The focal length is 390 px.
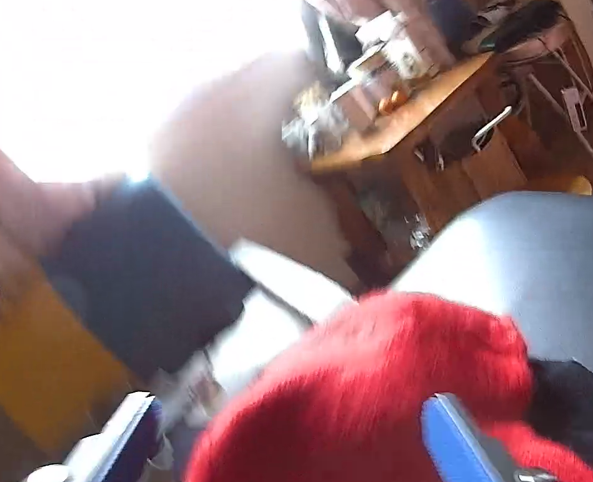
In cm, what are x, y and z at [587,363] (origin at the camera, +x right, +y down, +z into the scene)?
(22.0, 8.4, 21.5)

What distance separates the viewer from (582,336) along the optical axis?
237 millimetres

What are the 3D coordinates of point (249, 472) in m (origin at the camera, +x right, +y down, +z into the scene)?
(-0.022, 0.109, 0.157)

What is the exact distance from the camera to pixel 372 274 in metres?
1.336

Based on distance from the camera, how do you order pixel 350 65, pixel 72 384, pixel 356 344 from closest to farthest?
pixel 356 344
pixel 72 384
pixel 350 65

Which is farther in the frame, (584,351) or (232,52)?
(232,52)

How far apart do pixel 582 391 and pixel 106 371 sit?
97.3 cm

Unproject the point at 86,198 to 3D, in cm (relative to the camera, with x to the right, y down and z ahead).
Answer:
(-54.7, -12.4, 89.5)

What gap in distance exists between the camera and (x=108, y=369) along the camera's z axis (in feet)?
2.787

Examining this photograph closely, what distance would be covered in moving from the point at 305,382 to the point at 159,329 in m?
0.804

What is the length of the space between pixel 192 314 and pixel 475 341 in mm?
795

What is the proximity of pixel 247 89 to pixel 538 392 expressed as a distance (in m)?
1.206

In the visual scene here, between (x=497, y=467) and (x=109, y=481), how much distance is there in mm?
87

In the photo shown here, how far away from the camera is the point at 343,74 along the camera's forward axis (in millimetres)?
1174

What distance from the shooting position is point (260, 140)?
4.037 ft

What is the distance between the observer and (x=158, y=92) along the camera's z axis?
1.081m

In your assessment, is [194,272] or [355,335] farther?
[194,272]

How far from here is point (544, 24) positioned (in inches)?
41.15

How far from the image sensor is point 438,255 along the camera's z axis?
18.18 inches

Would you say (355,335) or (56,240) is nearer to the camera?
(355,335)

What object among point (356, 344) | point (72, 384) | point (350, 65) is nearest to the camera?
point (356, 344)

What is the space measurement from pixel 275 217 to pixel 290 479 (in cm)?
112.8

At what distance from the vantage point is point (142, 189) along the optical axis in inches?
36.21
